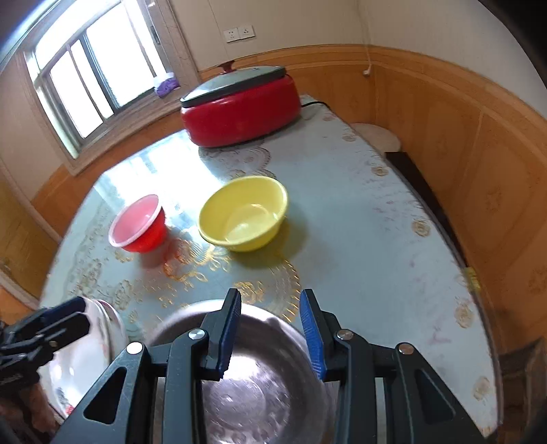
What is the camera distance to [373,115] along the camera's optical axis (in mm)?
1219

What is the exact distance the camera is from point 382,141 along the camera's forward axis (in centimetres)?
107.3

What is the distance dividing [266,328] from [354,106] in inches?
60.94

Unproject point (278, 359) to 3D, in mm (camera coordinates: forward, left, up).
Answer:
(159, -8, -104)

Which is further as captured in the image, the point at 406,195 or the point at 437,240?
the point at 406,195

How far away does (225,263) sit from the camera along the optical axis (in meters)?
0.261

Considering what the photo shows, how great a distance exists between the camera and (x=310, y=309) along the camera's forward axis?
9.7 cm

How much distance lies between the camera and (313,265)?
23.0cm

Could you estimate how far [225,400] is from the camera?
0.159m

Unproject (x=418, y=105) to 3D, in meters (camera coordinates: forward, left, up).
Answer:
(0.733, -0.799, 0.713)

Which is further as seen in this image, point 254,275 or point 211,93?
point 211,93

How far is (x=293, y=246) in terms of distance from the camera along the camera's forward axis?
0.829 feet

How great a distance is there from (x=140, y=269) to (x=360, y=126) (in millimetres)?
1526

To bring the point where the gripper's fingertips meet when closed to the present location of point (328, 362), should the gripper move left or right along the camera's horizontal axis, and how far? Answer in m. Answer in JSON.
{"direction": "right", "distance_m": 0.021}

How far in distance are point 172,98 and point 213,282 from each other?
1.350 meters

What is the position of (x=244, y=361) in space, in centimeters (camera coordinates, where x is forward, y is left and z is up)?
(17.7, 2.4, -11.8)

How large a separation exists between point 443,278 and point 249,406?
0.244 m

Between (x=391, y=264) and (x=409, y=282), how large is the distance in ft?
0.099

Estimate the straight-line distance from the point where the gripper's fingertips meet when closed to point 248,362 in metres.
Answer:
0.097

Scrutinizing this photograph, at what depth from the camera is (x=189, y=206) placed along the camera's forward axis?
1.175 feet

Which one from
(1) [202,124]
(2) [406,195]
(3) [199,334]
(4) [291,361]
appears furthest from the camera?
(1) [202,124]

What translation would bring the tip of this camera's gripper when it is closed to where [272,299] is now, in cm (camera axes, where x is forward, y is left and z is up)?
(8.9, -0.2, -2.8)

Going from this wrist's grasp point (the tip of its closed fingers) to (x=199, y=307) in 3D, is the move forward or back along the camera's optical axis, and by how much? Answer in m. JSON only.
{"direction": "forward", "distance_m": 0.037}

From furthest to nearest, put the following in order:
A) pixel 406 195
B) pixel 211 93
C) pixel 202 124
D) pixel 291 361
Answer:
pixel 202 124 > pixel 211 93 > pixel 406 195 > pixel 291 361

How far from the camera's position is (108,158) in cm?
121.2

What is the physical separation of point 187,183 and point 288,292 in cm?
32.4
